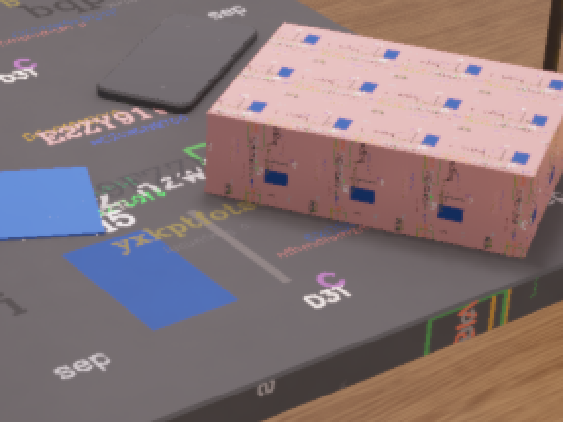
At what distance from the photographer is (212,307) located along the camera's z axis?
3.740 ft

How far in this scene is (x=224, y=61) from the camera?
4.670 feet

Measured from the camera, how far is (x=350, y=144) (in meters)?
1.210

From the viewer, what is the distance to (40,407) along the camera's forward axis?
1.042 m

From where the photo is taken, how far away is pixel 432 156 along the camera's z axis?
119.6 centimetres

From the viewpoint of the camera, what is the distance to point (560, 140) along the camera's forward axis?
4.155 ft

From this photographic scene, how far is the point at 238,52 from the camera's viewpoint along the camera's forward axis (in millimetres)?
1442

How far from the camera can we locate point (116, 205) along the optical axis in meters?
1.242
